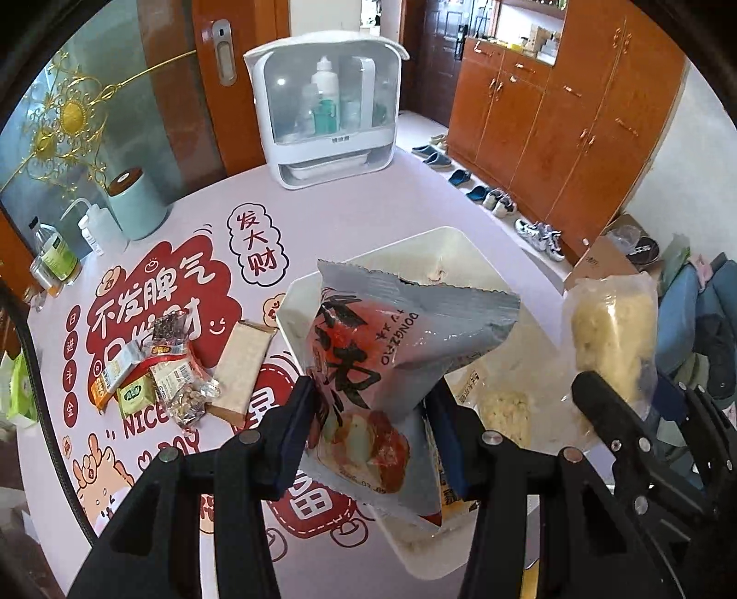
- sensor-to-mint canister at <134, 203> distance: 38.0 cm
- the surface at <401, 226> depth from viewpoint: 46.0 cm
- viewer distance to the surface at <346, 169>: 51.6 cm
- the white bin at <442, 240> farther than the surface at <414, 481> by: 25.7 cm
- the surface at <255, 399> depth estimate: 30.6 cm
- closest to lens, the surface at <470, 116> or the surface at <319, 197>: the surface at <319, 197>
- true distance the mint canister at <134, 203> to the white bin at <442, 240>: 56.3 cm
